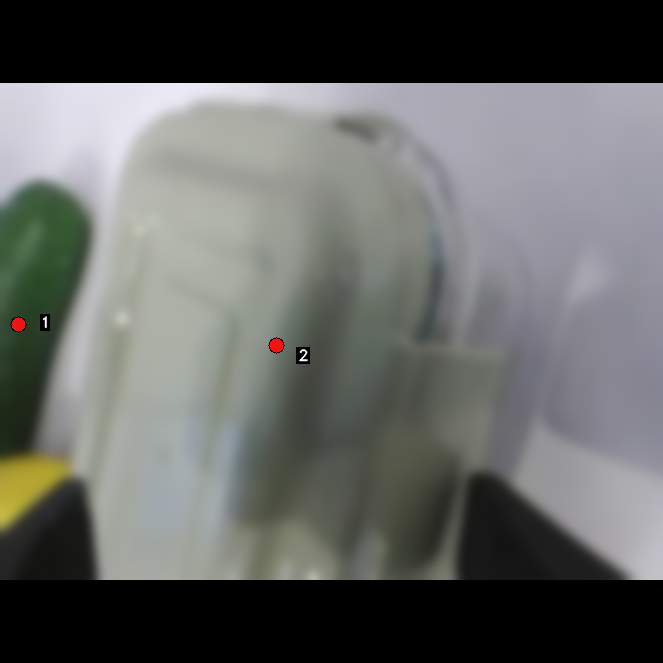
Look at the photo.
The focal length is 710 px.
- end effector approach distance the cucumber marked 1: 195 mm
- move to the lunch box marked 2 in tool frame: 1 mm right / 30 mm up / 7 mm forward
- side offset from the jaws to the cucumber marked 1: 107 mm left
